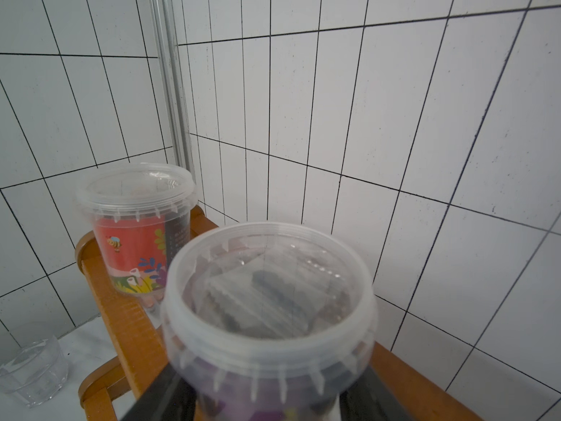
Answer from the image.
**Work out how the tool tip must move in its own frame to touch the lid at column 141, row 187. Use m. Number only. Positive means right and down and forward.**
-0.081, -0.035, 0.082

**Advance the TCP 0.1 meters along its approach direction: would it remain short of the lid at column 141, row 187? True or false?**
false

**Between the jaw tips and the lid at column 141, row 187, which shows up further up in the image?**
the lid at column 141, row 187

